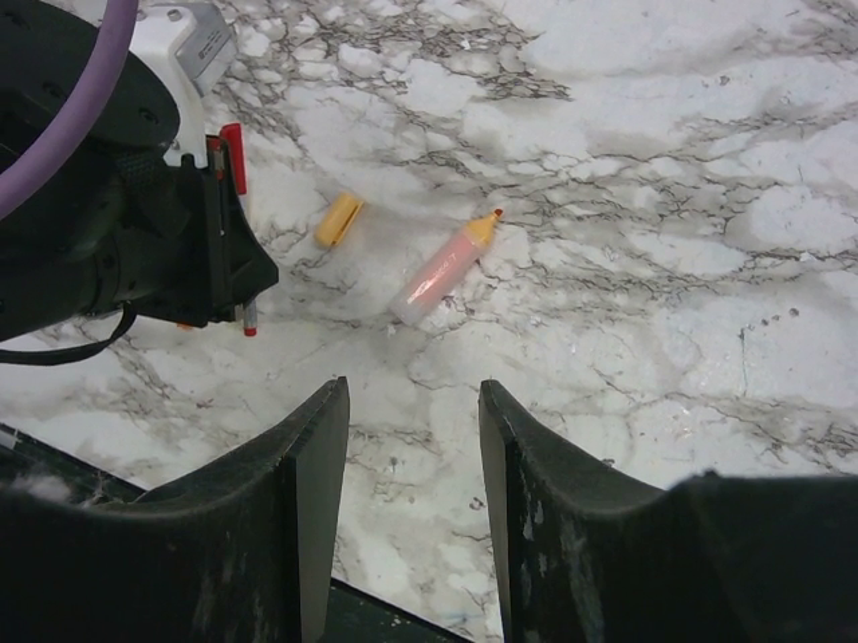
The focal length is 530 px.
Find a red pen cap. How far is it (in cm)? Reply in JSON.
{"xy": [231, 133], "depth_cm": 28.1}
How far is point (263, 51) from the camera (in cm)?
42.3
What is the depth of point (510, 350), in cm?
36.3
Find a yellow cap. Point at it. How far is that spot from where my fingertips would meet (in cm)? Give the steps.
Where the fingertips would meet: at (412, 394), depth ≈ 14.9 cm
Yellow cap: at (346, 206), depth ≈ 37.4 cm
Forward = object depth - fingertip depth = 37.4 - 14.9 = 22.5 cm
Right of the fingertips ≈ -5.6 cm
Down from the fingertips ≈ -10.4 cm
Total distance = √(forward² + right² + down²) = √(22.5² + (-5.6)² + (-10.4)²) = 25.4 cm
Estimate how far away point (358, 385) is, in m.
0.38
